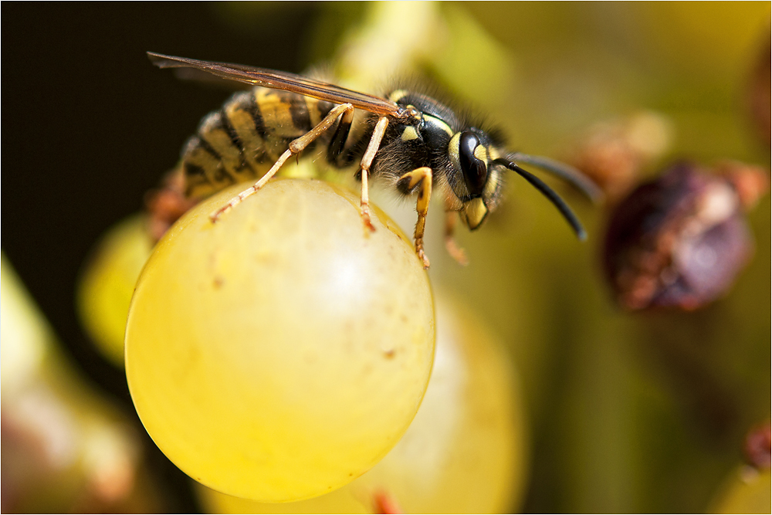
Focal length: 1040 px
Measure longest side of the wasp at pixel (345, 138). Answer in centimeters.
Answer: About 2 cm, I think.
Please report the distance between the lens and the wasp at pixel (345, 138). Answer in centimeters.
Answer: Maybe 4 cm.
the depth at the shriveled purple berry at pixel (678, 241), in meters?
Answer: The depth is 0.04 m.
